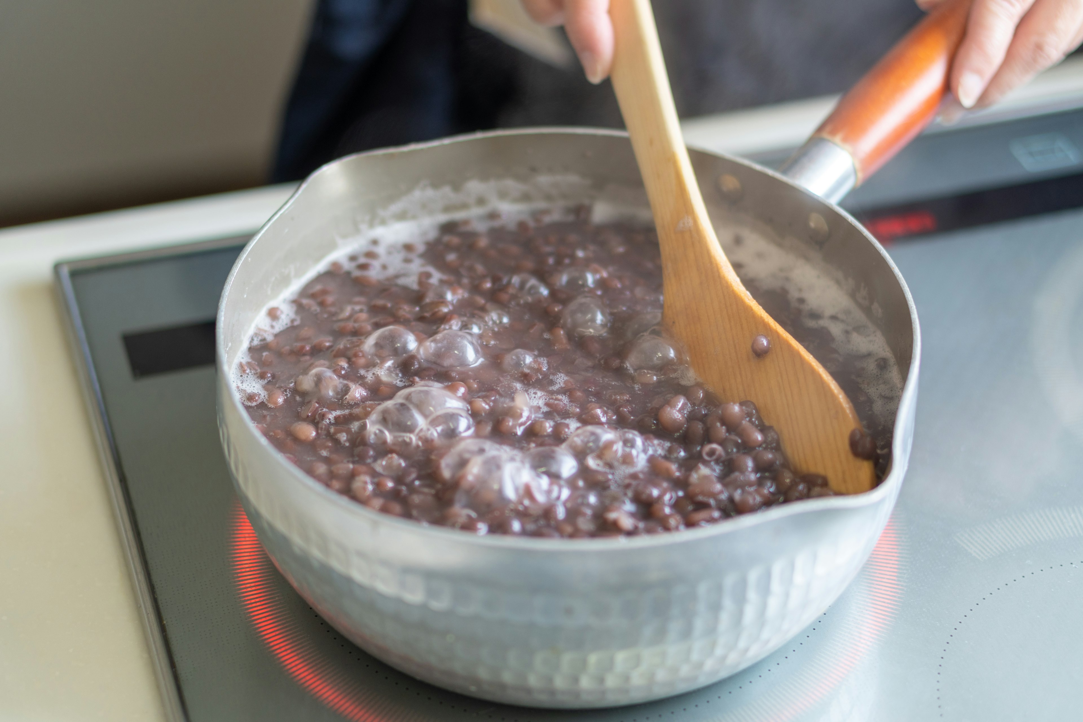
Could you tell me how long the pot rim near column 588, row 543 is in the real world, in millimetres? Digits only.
167
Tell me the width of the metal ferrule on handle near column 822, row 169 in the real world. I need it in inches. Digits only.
1.0
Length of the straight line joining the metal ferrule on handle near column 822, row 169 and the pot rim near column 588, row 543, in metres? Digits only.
0.193
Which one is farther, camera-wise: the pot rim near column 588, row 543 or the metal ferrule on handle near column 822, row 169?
metal ferrule on handle
